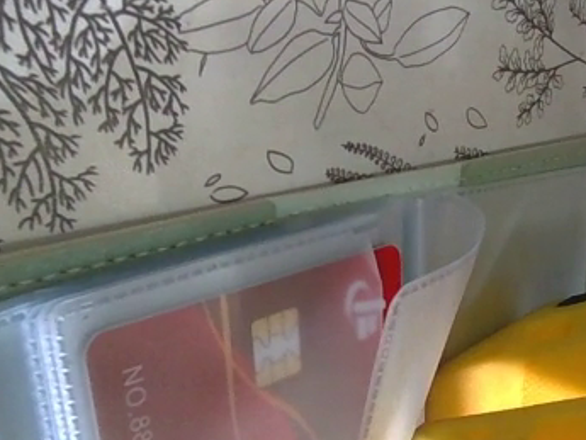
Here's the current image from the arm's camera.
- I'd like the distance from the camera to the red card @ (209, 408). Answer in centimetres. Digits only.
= 9.3
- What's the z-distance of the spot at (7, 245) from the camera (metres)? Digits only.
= 0.087
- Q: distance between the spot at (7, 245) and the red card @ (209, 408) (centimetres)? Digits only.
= 3.4
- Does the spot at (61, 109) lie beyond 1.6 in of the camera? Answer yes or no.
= yes
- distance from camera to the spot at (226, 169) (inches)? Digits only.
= 4.0
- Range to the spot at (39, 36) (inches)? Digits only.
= 3.3
